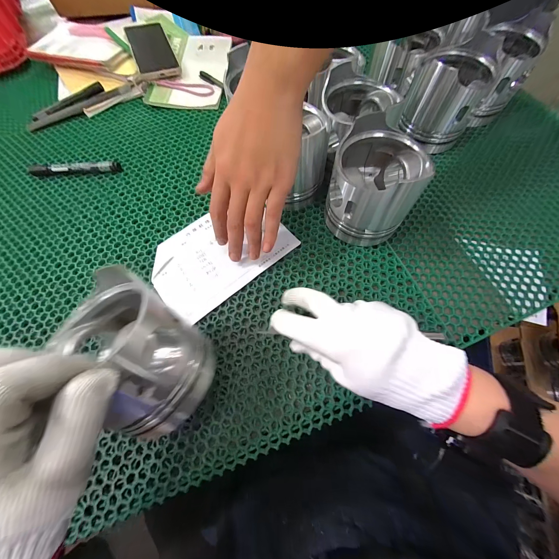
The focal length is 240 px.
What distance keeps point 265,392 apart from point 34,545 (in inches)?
6.96

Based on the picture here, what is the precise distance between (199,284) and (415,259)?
0.935ft

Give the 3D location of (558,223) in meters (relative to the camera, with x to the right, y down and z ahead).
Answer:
(0.381, -0.076, 0.324)

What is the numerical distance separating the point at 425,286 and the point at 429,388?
0.515 feet

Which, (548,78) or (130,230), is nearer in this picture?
(130,230)

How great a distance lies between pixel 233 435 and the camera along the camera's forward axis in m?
0.245

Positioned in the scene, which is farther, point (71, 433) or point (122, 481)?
point (122, 481)

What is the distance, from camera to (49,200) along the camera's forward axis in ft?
1.244

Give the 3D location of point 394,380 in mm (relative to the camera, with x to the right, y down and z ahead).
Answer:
(88, 78, 182)

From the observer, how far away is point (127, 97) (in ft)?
1.519

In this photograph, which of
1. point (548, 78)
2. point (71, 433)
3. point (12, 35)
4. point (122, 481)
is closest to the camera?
point (71, 433)

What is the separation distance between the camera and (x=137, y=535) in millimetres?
354

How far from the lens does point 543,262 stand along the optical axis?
303 millimetres

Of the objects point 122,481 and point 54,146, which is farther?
point 54,146

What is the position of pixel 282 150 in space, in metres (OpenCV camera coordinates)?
(0.003, -0.122, 0.225)

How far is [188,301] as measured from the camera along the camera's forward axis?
29.8 cm

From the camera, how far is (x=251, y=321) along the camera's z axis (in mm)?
290

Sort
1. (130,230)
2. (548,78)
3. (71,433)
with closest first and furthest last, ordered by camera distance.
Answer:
(71,433) < (130,230) < (548,78)

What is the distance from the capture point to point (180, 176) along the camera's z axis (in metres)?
0.388

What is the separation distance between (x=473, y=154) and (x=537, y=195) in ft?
0.347

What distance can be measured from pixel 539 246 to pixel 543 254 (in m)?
0.013

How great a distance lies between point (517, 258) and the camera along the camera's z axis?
1.009ft

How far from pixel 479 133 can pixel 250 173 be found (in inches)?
16.61
